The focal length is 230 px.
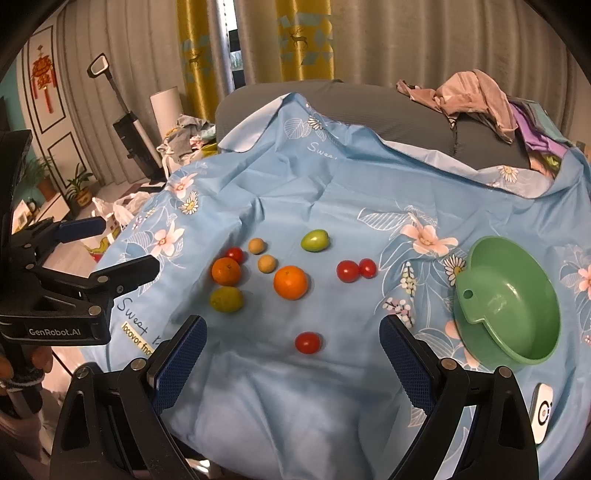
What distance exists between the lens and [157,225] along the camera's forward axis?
432mm

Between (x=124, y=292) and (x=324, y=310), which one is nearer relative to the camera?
(x=124, y=292)

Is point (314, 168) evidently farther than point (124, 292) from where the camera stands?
Yes

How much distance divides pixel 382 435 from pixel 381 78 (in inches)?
44.70

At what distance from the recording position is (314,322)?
0.277m

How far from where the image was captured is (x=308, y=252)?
0.358 m

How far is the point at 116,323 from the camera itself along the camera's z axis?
0.895 feet

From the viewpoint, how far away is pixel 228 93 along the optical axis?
35.12 inches

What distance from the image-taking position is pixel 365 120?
0.513m

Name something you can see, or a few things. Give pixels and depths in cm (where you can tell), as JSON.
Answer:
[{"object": "lone tomato", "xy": [307, 342], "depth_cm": 23.9}, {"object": "blue floral cloth", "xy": [332, 192], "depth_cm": 44.7}, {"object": "green bowl", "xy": [532, 343]}]

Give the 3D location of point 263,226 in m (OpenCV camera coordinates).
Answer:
(-0.055, -0.049, 0.408)

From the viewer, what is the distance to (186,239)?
0.393 m

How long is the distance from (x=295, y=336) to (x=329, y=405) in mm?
95

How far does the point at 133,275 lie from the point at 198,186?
43.2 cm

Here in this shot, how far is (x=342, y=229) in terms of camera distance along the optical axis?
0.378 metres

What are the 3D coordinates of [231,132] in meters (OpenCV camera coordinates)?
(-0.199, -0.384, 0.629)

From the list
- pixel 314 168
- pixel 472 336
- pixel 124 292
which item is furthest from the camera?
pixel 314 168

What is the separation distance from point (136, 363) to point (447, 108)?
734mm
